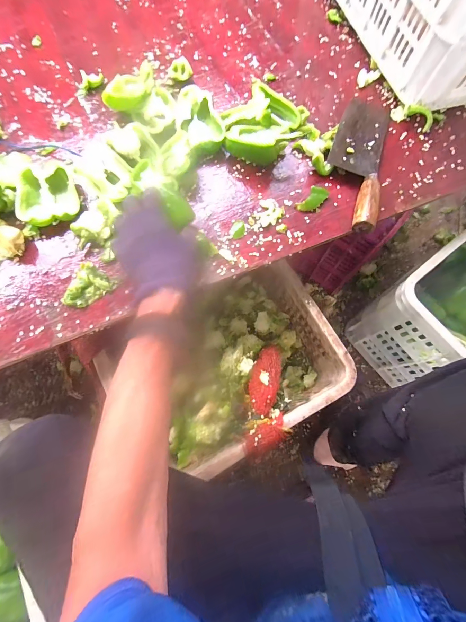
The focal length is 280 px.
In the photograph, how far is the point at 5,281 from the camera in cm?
39.5

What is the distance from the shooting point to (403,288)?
0.468 metres

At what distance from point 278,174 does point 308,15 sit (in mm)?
382

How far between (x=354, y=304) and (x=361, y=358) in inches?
5.88

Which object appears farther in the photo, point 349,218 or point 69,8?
point 69,8

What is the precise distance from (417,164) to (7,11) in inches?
34.53

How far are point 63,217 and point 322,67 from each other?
1.730ft

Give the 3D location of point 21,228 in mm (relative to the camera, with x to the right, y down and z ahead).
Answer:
(-316, -124, 415)

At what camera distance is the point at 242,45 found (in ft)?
1.729

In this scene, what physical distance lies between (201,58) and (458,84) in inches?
17.42

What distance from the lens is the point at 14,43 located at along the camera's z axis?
0.546 metres

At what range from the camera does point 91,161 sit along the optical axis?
1.332 feet

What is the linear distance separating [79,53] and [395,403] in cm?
86.1

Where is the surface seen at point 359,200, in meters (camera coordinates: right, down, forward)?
(0.186, -0.162, 0.404)

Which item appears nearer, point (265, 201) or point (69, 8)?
point (265, 201)

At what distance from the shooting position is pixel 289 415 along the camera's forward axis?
41.1 centimetres

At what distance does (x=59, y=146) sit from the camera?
463 millimetres

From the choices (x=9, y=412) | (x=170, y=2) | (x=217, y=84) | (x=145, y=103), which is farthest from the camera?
(x=9, y=412)

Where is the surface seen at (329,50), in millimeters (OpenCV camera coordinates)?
(182, -491, 517)

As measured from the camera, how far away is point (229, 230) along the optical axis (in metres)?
0.416

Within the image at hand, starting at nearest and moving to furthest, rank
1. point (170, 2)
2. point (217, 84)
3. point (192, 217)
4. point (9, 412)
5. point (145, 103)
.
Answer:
point (192, 217) → point (145, 103) → point (217, 84) → point (170, 2) → point (9, 412)

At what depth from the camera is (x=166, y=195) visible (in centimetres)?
37.8

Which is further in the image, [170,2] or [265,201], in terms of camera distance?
[170,2]
